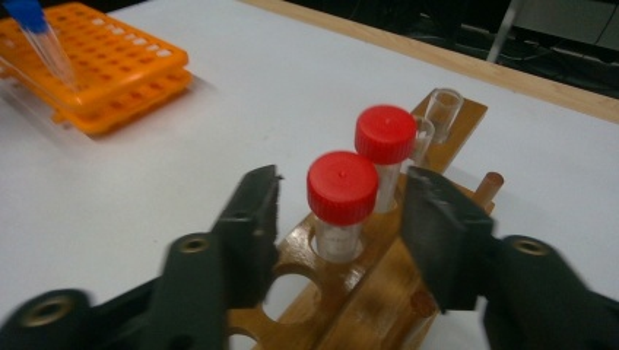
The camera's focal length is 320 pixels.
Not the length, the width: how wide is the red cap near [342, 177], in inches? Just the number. 0.7
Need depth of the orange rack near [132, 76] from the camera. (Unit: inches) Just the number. 11.7
